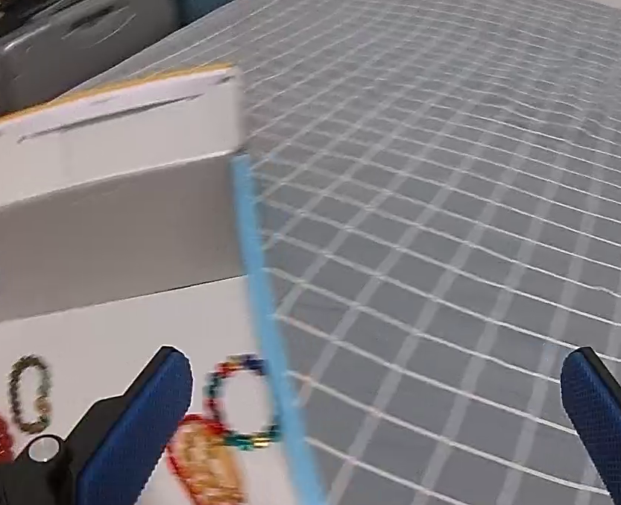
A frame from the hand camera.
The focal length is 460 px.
Does the point at column 130, row 454 fall at a range of less than 19 centimeters from the camera? True or false?

True

Between the point at column 551, row 142 and the point at column 212, row 87, what's the distance?

About 43.1 centimeters

When you look at this picture and think about how far things are from the camera, which would you say is nearer, the point at column 350, row 68 or the point at column 356, row 19?

The point at column 350, row 68

Which is nearer to us in this shot, the point at column 212, row 87 or the point at column 212, row 494?

The point at column 212, row 494

